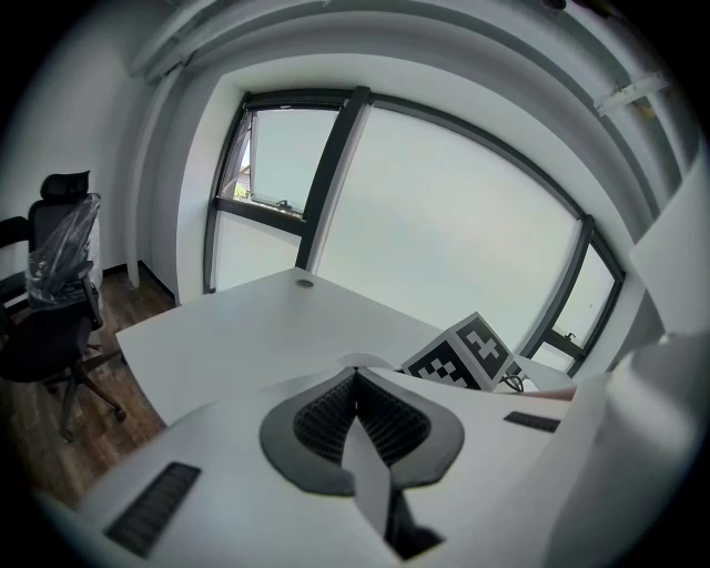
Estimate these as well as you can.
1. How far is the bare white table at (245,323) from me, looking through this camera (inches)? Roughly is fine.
11 in.
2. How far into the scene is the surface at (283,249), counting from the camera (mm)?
1005 mm.
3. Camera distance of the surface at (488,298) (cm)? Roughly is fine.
83 cm.
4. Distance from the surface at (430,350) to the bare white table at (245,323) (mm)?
321 mm.
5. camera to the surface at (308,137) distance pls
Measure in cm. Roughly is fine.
86 cm.
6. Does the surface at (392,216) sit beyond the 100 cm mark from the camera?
Nope.
